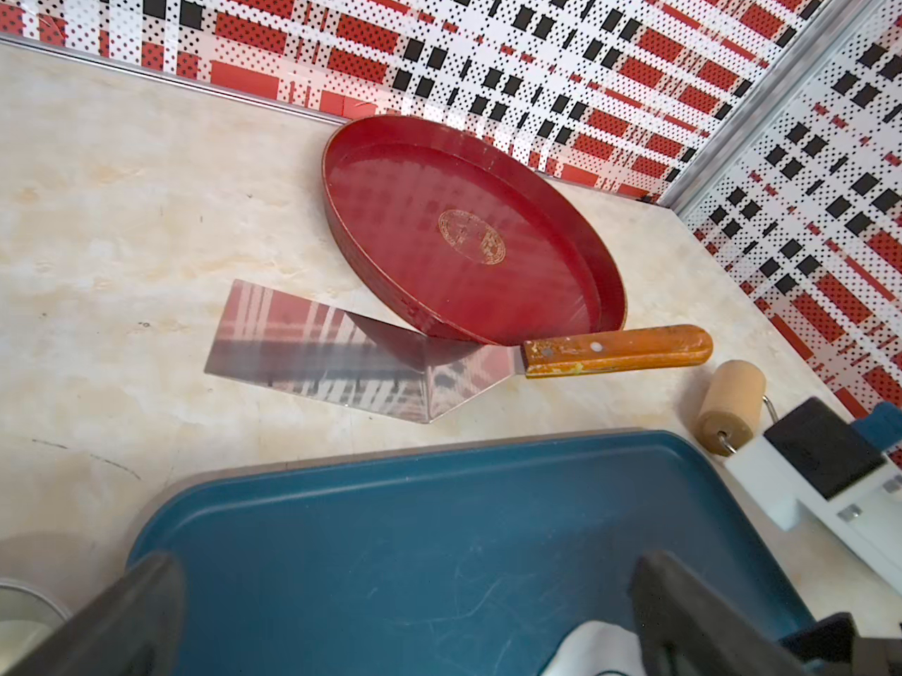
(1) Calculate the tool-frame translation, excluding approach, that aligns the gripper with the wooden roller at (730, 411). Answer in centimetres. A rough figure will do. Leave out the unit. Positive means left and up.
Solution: [-26, -14]
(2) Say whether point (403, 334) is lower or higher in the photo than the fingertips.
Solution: higher
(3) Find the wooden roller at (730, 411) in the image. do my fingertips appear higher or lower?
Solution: lower
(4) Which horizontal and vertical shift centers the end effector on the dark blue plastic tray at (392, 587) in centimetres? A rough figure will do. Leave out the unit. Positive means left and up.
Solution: [+0, -11]
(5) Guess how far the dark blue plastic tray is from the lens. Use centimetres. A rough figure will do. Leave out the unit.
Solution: 22
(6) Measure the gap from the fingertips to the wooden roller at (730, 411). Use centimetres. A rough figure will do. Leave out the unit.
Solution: 38
